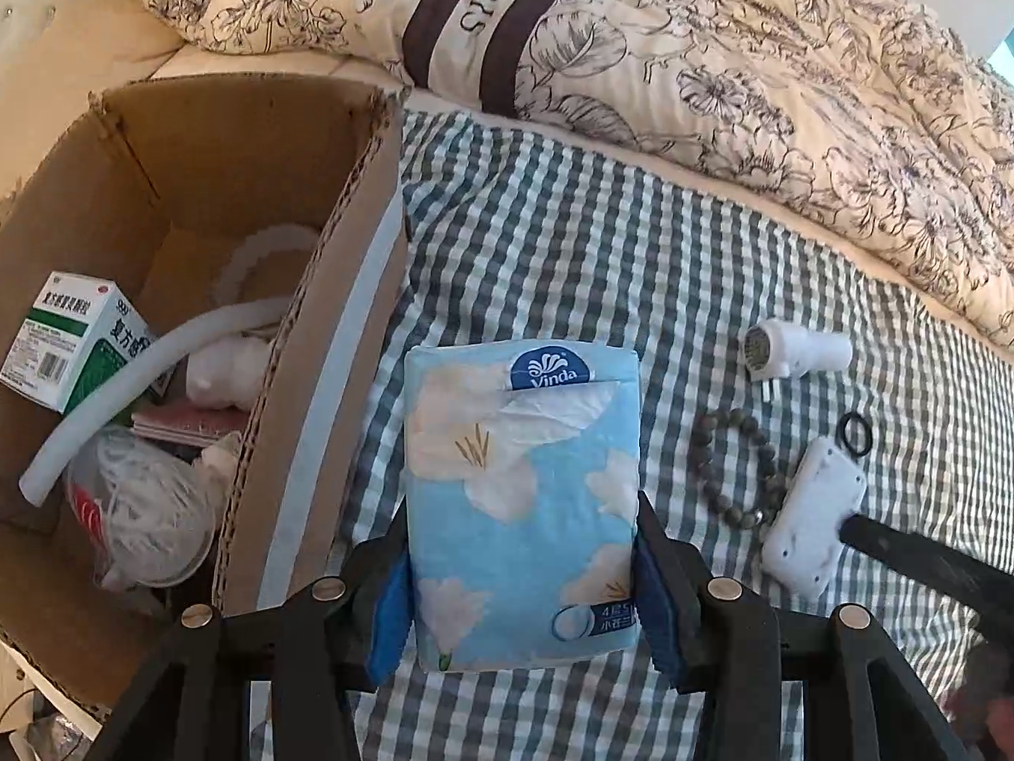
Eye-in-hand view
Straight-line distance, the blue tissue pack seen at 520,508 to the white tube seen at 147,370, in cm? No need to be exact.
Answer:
approx. 23 centimetres
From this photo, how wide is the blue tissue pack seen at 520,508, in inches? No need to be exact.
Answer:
approx. 2 inches
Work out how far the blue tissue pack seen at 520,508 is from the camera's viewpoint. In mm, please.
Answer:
approx. 96 millimetres
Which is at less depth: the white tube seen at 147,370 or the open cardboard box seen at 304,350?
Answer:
the open cardboard box
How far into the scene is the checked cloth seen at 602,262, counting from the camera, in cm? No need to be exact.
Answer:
approx. 32 centimetres
